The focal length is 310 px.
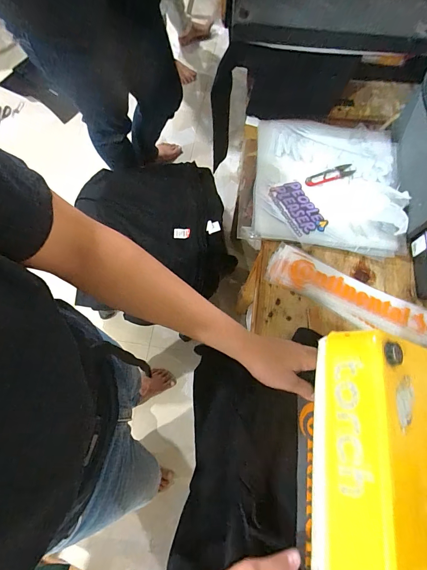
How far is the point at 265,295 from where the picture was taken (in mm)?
594

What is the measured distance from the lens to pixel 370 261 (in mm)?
611

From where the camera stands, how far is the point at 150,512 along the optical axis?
3.754 feet

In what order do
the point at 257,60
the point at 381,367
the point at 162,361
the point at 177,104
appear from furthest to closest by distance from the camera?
the point at 162,361
the point at 177,104
the point at 257,60
the point at 381,367

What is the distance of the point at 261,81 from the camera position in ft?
2.44

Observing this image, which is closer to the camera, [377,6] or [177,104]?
[377,6]

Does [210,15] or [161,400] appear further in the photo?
[210,15]

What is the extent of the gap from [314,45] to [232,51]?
17.1 cm

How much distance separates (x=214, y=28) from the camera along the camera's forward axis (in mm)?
1804

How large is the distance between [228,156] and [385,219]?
1.15m

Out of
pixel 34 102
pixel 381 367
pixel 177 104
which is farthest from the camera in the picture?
pixel 34 102

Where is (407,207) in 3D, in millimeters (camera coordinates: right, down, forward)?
(391, -156, 622)

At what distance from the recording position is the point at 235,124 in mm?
1541

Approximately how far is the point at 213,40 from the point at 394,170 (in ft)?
5.41

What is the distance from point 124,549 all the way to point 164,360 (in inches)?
26.69

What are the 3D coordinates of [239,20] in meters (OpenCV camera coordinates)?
(0.051, -0.521, 0.609)

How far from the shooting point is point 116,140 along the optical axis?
1100mm

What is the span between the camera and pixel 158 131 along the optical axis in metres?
1.31

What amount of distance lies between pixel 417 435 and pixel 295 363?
222 millimetres

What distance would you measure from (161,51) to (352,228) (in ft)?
2.63

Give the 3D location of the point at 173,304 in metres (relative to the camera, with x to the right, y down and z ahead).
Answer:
(-0.046, 0.022, 0.355)

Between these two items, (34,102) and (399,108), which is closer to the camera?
(399,108)

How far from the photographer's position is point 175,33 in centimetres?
175.3
